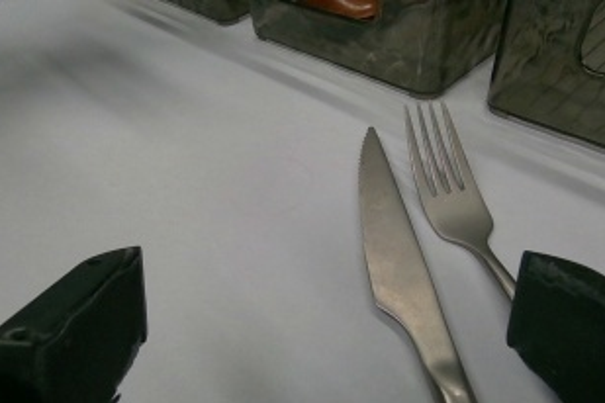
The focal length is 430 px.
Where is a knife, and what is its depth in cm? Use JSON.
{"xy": [398, 268], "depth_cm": 15.5}
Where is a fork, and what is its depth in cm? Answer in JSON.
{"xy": [455, 208], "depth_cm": 17.4}
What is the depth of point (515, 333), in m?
0.090
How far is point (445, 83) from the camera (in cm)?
22.7
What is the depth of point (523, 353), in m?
0.088
